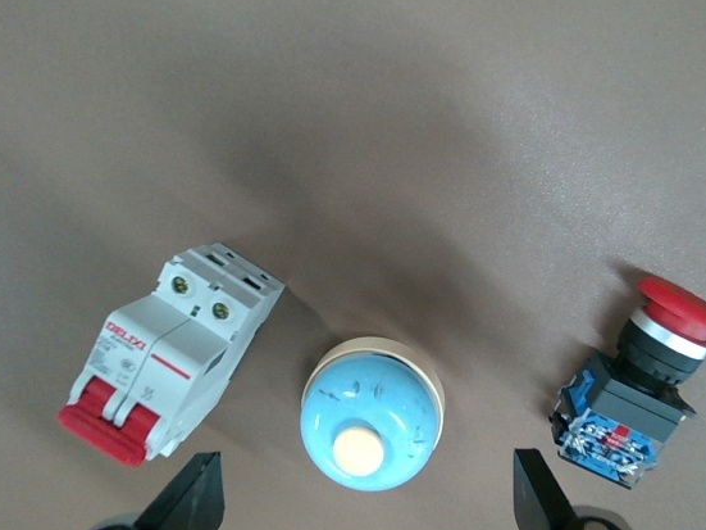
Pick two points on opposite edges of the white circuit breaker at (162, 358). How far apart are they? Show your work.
Actual size ≈ 8.9 cm
Opposite edges: (104, 452), (231, 250)
Size in pixels = √((231 − 104)² + (452 − 250)²) = 239 px
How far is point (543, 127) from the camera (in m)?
0.193
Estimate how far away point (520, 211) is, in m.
0.202
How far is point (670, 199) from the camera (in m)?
0.194
